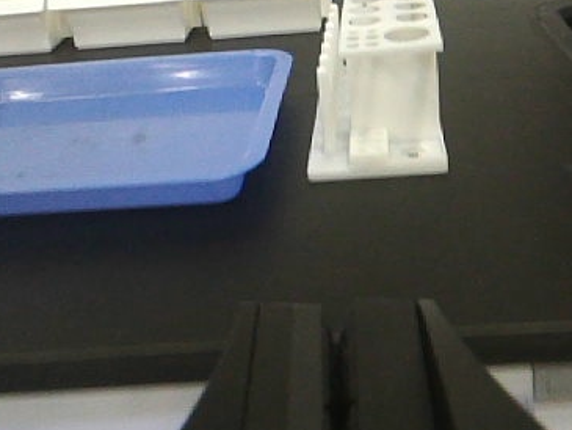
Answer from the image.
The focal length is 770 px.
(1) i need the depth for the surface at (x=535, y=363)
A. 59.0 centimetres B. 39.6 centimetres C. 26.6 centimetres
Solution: B
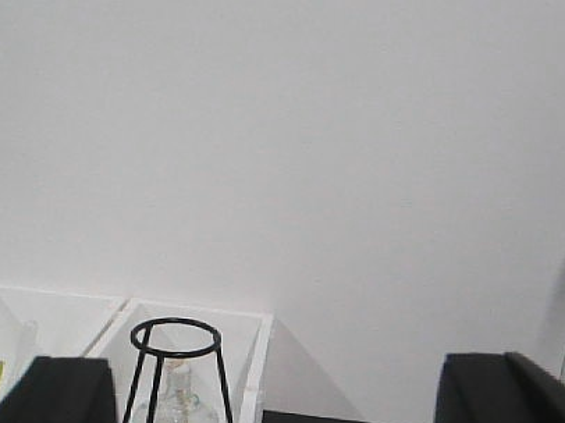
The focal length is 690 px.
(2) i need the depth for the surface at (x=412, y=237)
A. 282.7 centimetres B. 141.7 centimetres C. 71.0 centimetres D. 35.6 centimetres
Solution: C
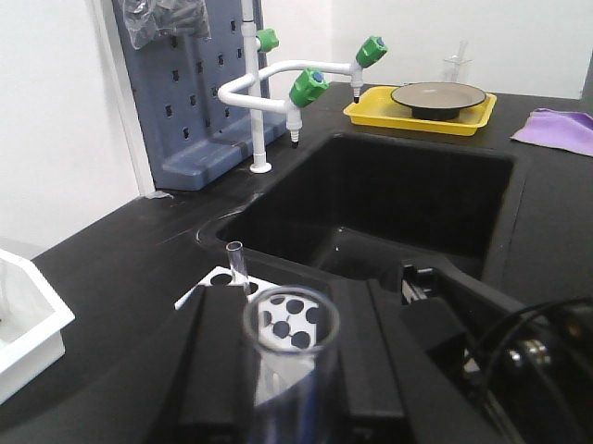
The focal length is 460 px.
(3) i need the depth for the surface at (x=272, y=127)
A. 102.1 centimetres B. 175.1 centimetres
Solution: A
